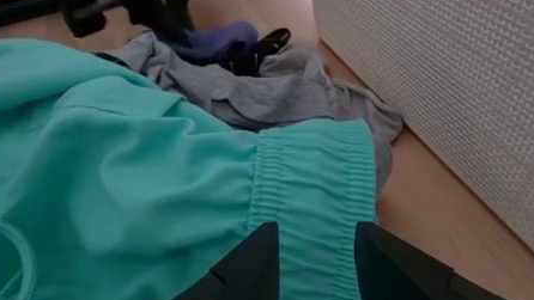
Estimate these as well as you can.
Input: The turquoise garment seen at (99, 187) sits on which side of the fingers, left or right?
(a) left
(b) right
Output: (a)
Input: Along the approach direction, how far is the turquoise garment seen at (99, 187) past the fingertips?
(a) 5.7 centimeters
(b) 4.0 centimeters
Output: (a)
